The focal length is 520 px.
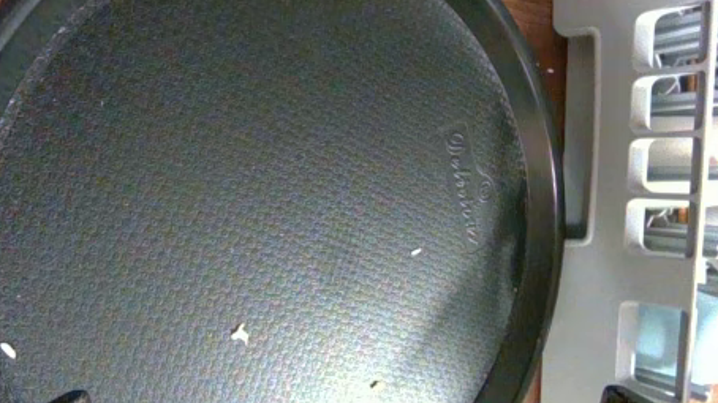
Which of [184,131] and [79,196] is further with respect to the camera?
[184,131]

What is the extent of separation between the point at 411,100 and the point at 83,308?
202 mm

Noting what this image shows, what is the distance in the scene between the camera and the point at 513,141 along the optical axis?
35.8cm

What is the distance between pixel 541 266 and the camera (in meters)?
0.365

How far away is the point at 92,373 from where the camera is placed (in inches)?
8.20

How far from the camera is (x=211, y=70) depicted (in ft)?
0.768

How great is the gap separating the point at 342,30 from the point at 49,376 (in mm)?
211

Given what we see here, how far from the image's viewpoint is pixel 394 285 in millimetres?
302

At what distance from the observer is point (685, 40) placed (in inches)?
12.92

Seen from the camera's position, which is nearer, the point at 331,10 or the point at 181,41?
the point at 181,41

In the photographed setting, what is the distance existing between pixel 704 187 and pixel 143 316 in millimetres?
325

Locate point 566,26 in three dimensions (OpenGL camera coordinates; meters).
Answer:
(0.148, 0.124, -0.375)

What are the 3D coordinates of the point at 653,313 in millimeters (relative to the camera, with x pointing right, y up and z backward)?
(201, -77, -348)

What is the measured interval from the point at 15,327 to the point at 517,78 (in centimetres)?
30.9

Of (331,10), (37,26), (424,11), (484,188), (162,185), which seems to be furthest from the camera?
(484,188)

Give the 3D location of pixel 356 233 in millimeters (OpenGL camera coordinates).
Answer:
(-1, -18, -285)

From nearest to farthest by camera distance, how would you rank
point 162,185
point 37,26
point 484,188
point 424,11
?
1. point 37,26
2. point 162,185
3. point 424,11
4. point 484,188

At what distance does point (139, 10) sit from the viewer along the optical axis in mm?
215

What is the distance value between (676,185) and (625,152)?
3.8cm

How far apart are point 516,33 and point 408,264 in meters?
0.161

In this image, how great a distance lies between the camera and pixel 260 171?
0.250 metres

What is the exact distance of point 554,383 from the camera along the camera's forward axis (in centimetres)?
40.0

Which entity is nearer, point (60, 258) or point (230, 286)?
point (60, 258)
